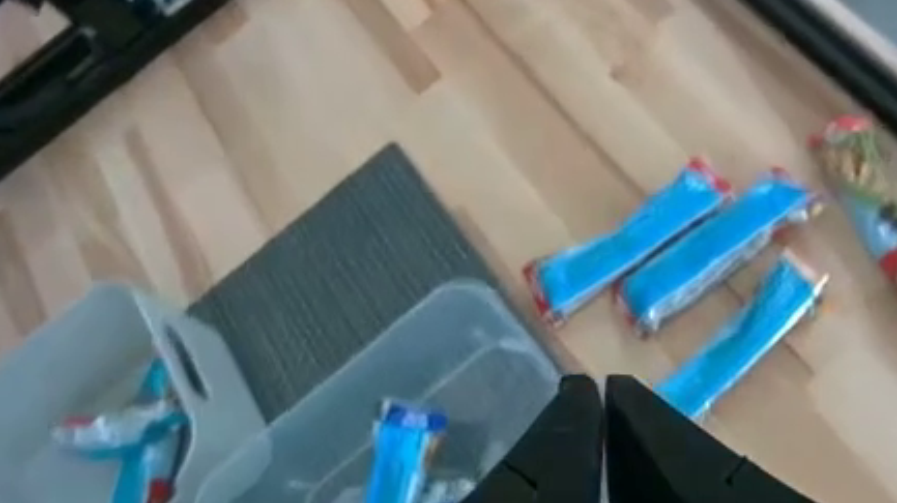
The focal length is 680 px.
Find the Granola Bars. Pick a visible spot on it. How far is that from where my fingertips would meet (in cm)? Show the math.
Where the fingertips would meet: at (615, 412), depth ≈ 10.9 cm
Granola Bars: at (688, 251), depth ≈ 38.3 cm
Forward = object depth − fingertip depth = 38.3 − 10.9 = 27.4 cm
Right of the fingertips ≈ 6.8 cm
Down from the fingertips ≈ -4.4 cm
Total distance = √(forward² + right² + down²) = √(27.4² + 6.8² + (-4.4)²) = 28.6 cm
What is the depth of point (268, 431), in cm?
35.0
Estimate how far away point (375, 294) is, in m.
0.446
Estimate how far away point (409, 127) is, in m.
0.479
